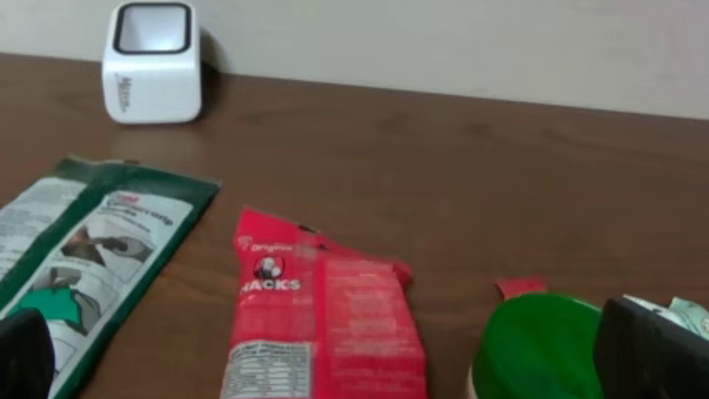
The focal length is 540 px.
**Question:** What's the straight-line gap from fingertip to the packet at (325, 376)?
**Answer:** The packet at (325, 376) is 16.3 centimeters away.

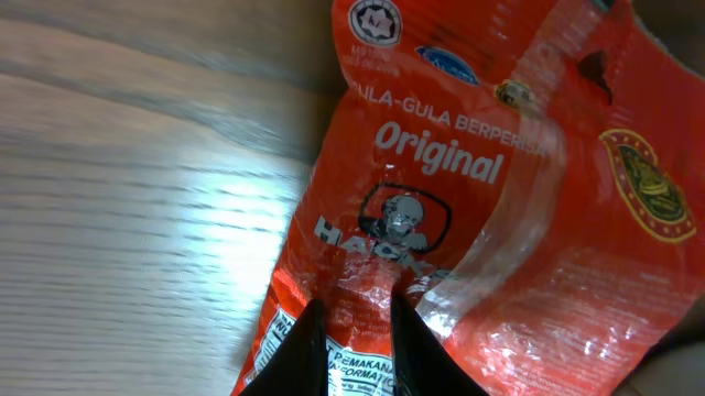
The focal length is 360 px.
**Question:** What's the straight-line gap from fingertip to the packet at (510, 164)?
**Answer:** The packet at (510, 164) is 6.1 centimeters away.

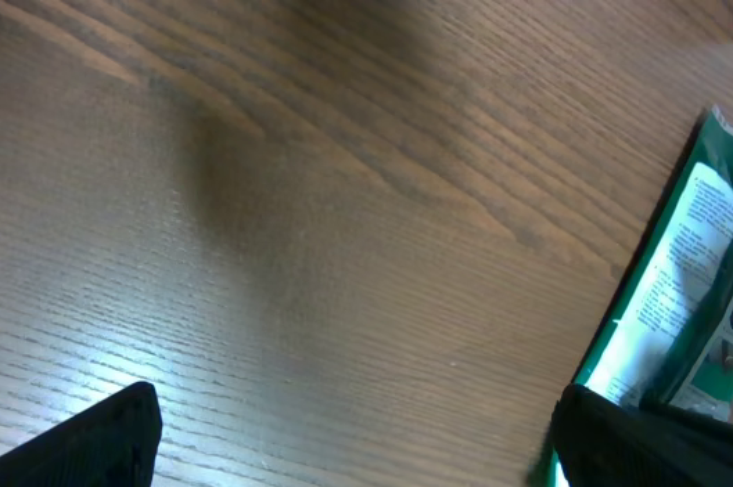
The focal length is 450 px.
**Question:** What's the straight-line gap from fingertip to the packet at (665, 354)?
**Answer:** The packet at (665, 354) is 30.8 centimeters away.

